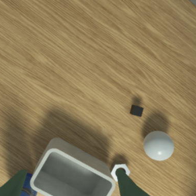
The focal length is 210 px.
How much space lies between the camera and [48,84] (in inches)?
17.75

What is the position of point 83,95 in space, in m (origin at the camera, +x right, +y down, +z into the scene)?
(-0.032, -0.006, 0.464)

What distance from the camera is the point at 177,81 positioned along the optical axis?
490 mm

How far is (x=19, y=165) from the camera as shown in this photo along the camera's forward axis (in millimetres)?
457

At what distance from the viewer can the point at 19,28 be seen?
433mm

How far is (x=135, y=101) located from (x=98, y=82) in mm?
95

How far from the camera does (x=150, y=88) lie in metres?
0.483

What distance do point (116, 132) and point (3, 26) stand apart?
0.343 metres

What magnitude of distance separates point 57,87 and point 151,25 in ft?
0.824

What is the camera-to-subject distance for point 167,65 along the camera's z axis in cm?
48.4

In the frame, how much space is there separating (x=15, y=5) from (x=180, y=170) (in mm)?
533

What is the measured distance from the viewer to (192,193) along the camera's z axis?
0.519m

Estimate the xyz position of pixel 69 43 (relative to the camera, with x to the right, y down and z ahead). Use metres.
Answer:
(-0.062, -0.119, 0.450)

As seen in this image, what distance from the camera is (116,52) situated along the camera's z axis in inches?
18.33

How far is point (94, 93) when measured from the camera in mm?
467

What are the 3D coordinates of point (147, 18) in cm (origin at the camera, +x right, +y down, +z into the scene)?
(11.0, -17.6, 46.9)
